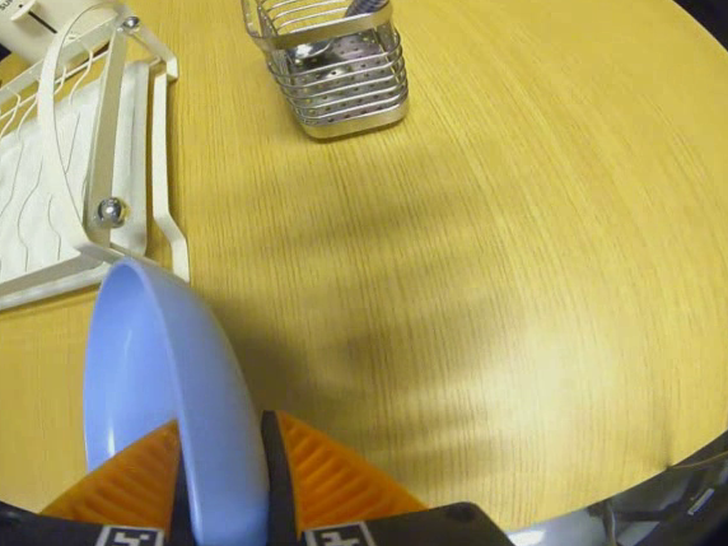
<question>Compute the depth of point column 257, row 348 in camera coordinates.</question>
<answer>22.5 centimeters</answer>
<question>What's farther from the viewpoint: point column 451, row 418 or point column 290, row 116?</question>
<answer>Point column 290, row 116</answer>
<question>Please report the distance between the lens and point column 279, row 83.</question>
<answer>20.4 centimeters</answer>
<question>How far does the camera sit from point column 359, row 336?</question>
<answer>21.5 centimeters</answer>
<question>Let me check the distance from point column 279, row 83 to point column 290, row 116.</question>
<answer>6.7 centimeters</answer>
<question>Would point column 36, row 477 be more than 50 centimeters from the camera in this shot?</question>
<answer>No</answer>
